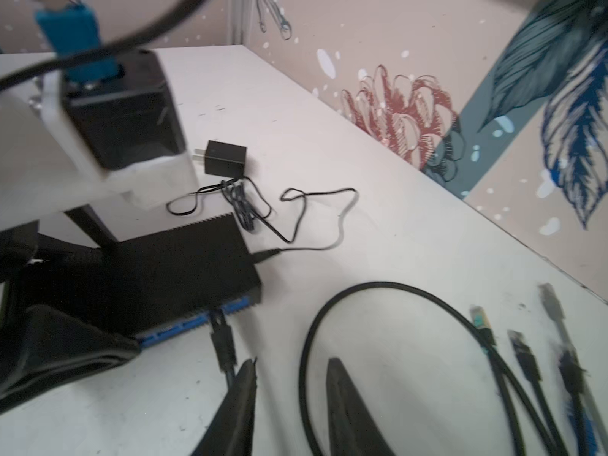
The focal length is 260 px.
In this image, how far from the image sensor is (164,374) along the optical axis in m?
0.18

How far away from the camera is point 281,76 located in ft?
1.84

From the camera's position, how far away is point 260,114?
438 millimetres

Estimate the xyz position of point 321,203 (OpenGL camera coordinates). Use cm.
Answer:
(2.2, 3.0, -33.5)

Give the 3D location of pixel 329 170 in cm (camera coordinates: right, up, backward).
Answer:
(3.8, 8.2, -38.7)

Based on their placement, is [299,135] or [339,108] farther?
[339,108]

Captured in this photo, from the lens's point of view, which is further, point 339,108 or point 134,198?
point 339,108

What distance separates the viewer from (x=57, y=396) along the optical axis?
0.512 feet

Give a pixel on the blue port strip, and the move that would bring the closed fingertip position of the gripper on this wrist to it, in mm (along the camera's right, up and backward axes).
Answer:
[182, 327], offset (-72, -10, -65)

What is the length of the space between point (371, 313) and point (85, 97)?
0.25m

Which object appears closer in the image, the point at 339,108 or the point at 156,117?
the point at 156,117

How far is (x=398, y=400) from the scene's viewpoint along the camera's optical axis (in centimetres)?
21.3

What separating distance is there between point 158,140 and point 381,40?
1.666 feet

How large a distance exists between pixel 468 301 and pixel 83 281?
354 millimetres

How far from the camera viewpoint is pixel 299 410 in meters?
0.19

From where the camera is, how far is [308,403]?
193 millimetres

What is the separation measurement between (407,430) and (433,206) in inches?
11.33

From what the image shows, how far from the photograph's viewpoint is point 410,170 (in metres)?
0.44
